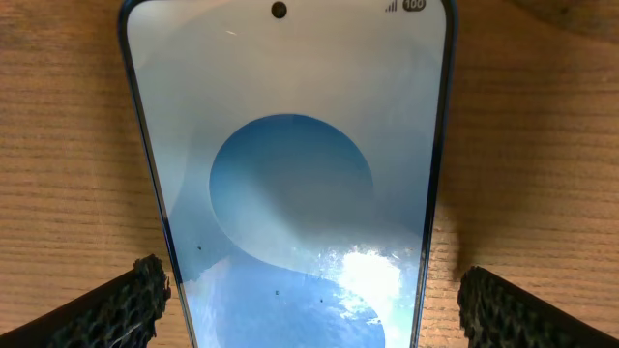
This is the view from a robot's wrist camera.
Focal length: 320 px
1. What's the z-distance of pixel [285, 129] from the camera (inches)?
3.0 inches.
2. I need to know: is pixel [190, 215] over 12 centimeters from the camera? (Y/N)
N.
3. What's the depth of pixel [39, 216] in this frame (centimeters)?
9.9 centimeters.
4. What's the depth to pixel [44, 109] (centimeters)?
8.6 centimeters.
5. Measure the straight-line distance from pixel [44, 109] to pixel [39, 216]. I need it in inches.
1.4 inches.
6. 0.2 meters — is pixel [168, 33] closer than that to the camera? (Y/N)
Y.
